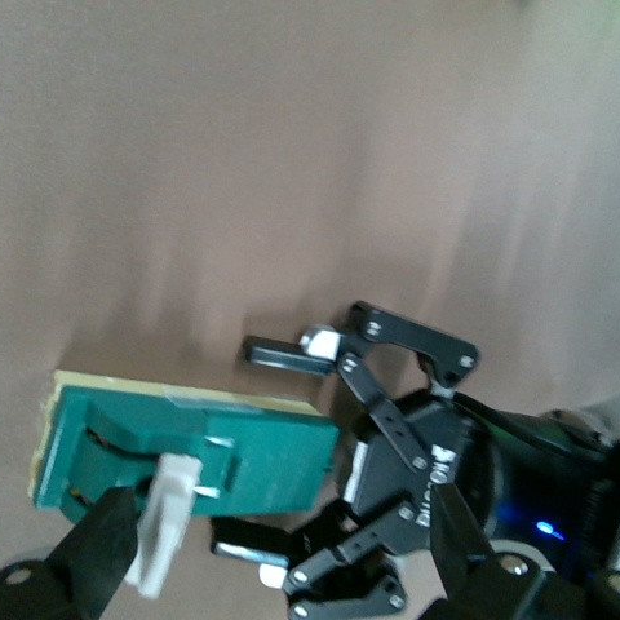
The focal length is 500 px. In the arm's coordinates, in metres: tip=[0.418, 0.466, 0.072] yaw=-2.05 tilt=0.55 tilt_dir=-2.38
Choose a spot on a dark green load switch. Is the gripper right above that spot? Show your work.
Dark green load switch: at (269, 454)
Going straight down, the gripper lands at: (232, 433)
Error right in the picture ≈ 0.015 m
Error up in the picture ≈ -0.014 m
Picture right, in the arm's axes = (cos(yaw), sin(yaw)) = (cos(-2.05), sin(-2.05)) = (-0.461, -0.887)
Picture up, in the arm's axes = (-sin(yaw), cos(yaw)) = (0.887, -0.461)
Move = error right × picture right + error up × picture up = 0.015 × (-0.461, -0.887) + (-0.014) × (0.887, -0.461) = (-0.019, -0.007) m
New position = tip + move = (0.418, 0.466) + (-0.019, -0.007) = (0.399, 0.459) m
Distance to move = √((-0.019)² + (-0.007)²) = 0.02025 m
Lined up (within 0.02 m)? 0.02025 ≥ 0.02, so no
